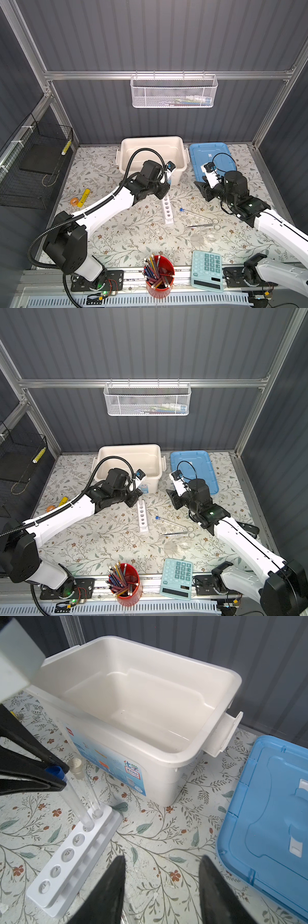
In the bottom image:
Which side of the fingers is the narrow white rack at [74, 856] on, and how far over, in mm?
122 millimeters to the left.
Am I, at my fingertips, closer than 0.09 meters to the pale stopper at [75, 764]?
No.
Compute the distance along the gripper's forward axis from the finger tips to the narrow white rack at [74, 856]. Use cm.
Estimated 10.3 centimeters.
